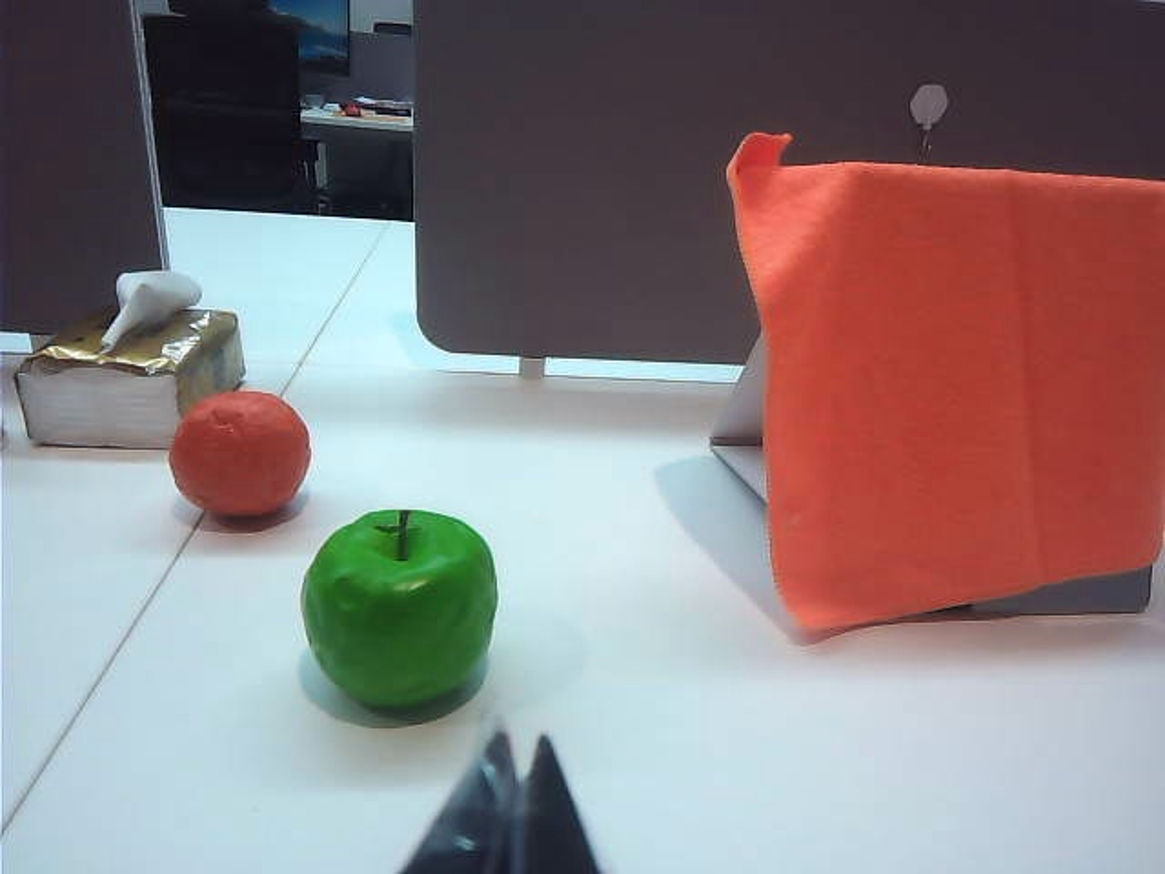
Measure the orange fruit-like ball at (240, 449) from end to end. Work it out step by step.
Physical size ≈ 7.0 cm
Opposite edges: (240, 390), (240, 518)
Apparent size = 518 - 390 = 128 px
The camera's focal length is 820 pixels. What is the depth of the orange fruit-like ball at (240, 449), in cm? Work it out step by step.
Distance from the camera = focal length * physical size / apparent size = 820 * 7.0 / 128 = 44.8 cm
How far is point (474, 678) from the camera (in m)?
0.37
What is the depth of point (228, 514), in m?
0.46
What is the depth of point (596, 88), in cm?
64.0
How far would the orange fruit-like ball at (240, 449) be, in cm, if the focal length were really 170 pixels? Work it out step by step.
Distance from the camera = focal length * physical size / apparent size = 170 * 7.0 / 128 = 9.3 cm
